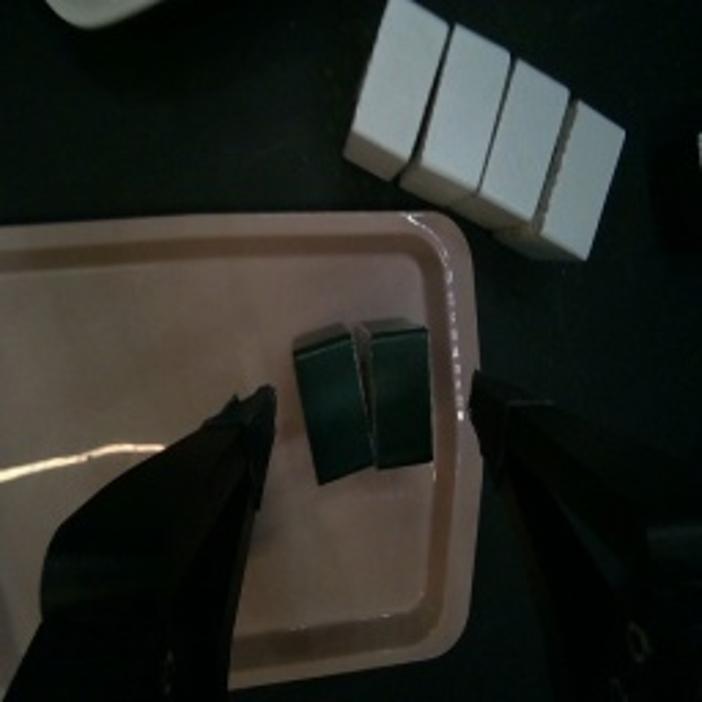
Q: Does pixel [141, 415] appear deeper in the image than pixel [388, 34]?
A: yes
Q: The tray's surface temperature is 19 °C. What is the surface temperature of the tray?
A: The tray's surface temperature is 19 °C.
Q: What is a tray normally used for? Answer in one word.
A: Carrying
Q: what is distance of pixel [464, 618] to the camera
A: Maybe 19.6 cm.
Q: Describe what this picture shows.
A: A dark gripper reaches over a pinkish tray holding two dark green blocks, with a row of four white blocks on the dark surface beside it.
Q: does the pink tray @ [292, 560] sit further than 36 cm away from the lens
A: no
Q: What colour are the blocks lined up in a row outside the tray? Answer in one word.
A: White
